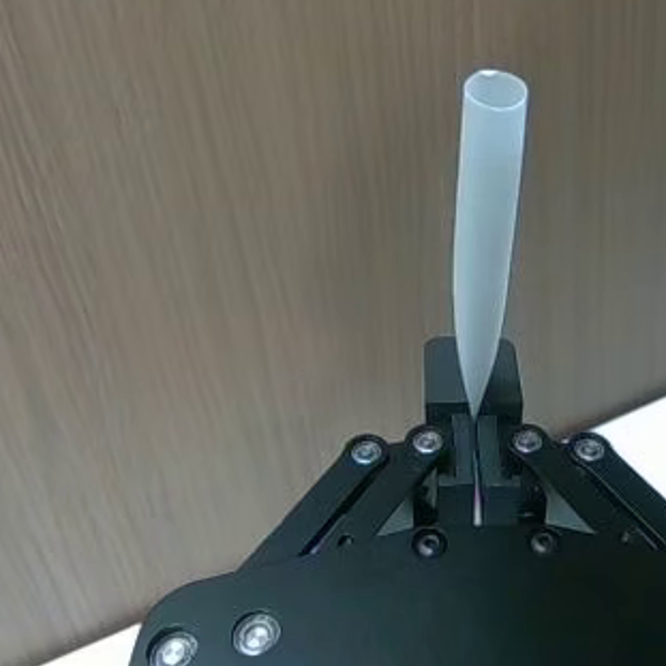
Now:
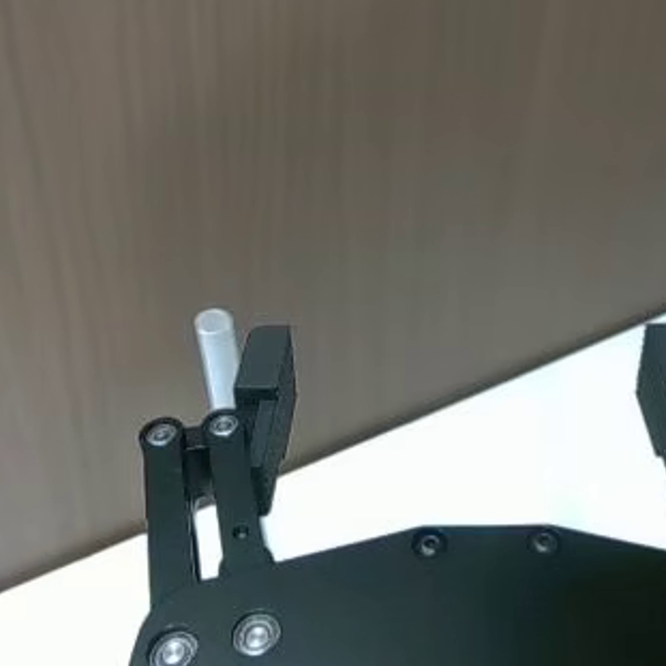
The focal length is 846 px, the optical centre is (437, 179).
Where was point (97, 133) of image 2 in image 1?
[282, 183]
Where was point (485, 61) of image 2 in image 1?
[636, 83]
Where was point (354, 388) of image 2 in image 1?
[525, 398]
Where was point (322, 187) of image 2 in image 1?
hidden
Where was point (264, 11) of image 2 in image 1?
[422, 61]
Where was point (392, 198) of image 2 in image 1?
[552, 219]
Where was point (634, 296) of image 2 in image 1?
out of view
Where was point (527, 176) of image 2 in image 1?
out of view
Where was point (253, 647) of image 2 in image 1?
on the gripper
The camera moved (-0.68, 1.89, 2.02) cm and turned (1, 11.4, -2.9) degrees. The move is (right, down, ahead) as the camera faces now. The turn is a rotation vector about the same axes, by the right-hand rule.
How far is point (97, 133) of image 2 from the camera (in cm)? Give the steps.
Match in image 1: (282, 183)
Lens distortion: small
Corrected for the turn = (282, 183) rotated by (-1, -11.4, 2.9) degrees = (99, 186)
Parallax in y = 186 - 133 = 53 px
Pixels from centre = 186 - 179 = 7 px
Depth = (focal length * move down - pixels from centre * move ahead) / parallax = (846 * 1.89 - 7 * 2.02) / 53 = (1598.94 - 14.14) / 53 = 1584.8 / 53 = 29.9 cm
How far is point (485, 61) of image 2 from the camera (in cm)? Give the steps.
Match in image 1: (636, 83)
Lens distortion: small
Corrected for the turn = (636, 83) rotated by (-1, -11.4, 2.9) degrees = (468, 106)
Parallax in y = 106 - 61 = 45 px
Pixels from centre = 106 - 179 = -73 px
Depth = (focal length * move down - pixels from centre * move ahead) / parallax = (846 * 1.89 - (-73) * 2.02) / 45 = (1598.94 - (-147.46)) / 45 = 1746.4 / 45 = 38.8 cm
